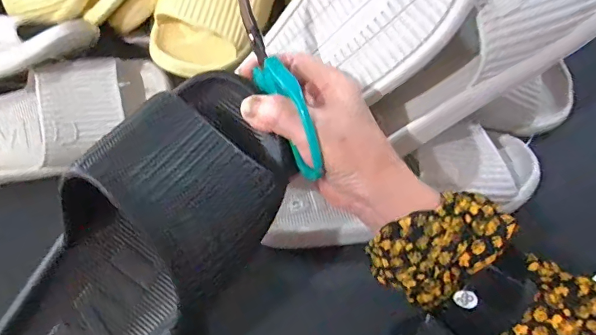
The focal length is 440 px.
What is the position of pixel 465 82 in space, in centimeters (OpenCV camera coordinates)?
(11.9, -6.1, 34.6)

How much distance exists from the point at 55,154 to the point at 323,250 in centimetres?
27.4

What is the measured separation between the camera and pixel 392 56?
339 millimetres

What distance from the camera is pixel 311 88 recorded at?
308mm

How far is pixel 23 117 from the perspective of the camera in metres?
0.439

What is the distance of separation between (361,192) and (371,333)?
4.98 inches

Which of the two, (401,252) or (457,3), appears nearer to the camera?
(401,252)

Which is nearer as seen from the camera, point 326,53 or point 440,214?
point 440,214

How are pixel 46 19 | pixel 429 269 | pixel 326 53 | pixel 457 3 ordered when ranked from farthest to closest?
pixel 46 19 > pixel 326 53 > pixel 457 3 > pixel 429 269

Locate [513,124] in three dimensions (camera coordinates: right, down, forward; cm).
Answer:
(20.5, -4.0, 46.3)

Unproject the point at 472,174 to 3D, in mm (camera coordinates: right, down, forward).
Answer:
(138, 7, 380)

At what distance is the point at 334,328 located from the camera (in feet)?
1.130

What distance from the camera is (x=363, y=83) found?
1.159 feet

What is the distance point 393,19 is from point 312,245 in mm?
183

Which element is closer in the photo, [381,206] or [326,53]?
[381,206]

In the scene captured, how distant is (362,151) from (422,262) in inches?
3.09

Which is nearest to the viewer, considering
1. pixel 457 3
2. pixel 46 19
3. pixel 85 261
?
pixel 85 261

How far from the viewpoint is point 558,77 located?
0.484 m

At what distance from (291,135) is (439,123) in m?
0.134

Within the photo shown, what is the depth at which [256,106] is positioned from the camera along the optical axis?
290 mm

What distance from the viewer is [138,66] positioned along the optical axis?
1.512ft

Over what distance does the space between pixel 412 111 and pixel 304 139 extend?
0.433 ft

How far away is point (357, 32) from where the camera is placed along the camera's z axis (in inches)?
13.90
